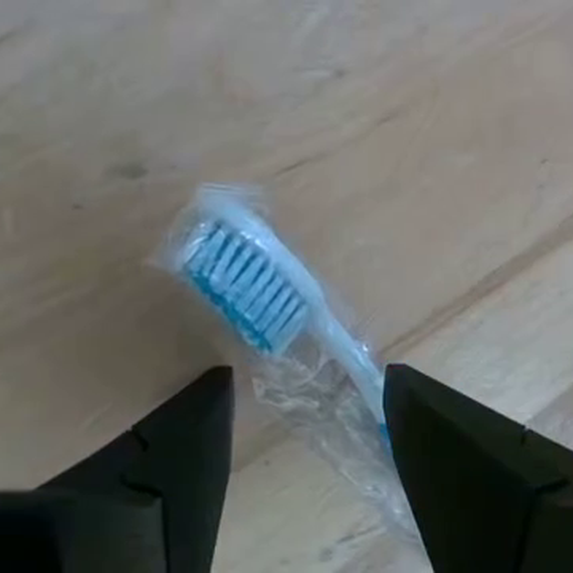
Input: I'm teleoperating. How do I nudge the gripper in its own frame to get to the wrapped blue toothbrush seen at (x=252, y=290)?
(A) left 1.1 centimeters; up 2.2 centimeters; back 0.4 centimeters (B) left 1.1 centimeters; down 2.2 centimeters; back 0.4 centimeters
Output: (A)
